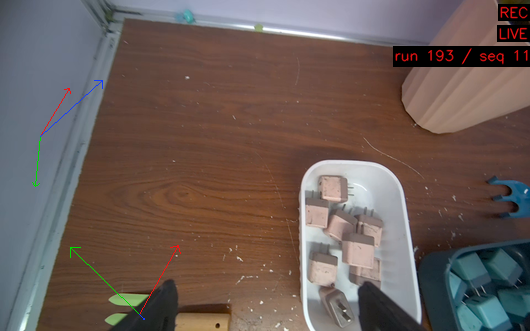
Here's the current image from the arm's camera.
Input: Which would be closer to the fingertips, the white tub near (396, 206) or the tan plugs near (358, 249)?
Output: The tan plugs
